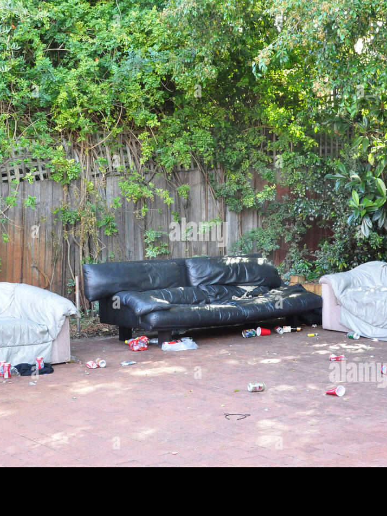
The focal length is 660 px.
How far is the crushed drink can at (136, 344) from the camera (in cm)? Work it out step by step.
Opposite edges: (128, 347), (149, 341)
Real size ≈ 24.1 cm
Size in pixels = √((149 - 128)² + (347 - 341)²) = 22 px
Depth = focal length × real size / size in pixels = 660 × 24.1 / 22 = 723.0 cm
